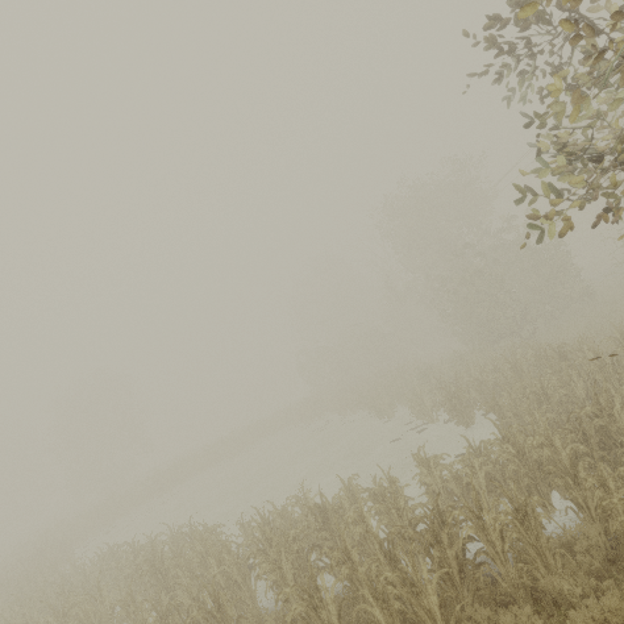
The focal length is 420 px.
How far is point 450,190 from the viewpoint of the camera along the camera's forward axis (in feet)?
104

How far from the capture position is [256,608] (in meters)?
8.56

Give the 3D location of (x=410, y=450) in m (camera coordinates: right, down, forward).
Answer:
(4.14, 5.94, 17.47)

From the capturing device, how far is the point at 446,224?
102 feet

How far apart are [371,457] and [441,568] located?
1323 cm

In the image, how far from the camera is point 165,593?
10.8 metres

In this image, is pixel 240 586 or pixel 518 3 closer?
pixel 518 3

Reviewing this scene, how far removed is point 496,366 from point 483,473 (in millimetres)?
8874

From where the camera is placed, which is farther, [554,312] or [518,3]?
[554,312]

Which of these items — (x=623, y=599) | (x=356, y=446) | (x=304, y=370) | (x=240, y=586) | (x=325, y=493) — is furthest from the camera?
(x=304, y=370)

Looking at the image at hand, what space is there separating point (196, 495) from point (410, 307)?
85.6ft

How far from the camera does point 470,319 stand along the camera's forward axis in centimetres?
2494

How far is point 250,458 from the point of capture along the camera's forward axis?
32523 mm

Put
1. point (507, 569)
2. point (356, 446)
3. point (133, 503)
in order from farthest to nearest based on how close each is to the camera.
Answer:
point (133, 503) > point (356, 446) > point (507, 569)

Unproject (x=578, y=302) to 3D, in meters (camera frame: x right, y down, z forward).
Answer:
(16.24, -0.49, 25.71)

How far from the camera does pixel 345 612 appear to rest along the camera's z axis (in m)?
7.16

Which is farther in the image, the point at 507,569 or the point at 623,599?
the point at 507,569

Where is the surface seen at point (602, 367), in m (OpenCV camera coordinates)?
(7.29, 1.45, 10.49)

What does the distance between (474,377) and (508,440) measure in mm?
8702
